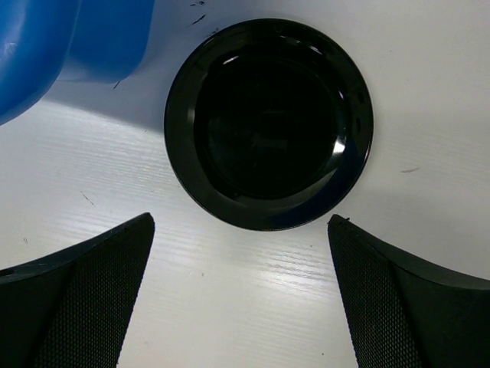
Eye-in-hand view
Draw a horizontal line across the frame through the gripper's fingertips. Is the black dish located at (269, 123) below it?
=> nope
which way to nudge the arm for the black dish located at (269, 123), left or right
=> right
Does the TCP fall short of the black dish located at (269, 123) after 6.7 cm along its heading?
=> yep
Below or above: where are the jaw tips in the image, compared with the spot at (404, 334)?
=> above
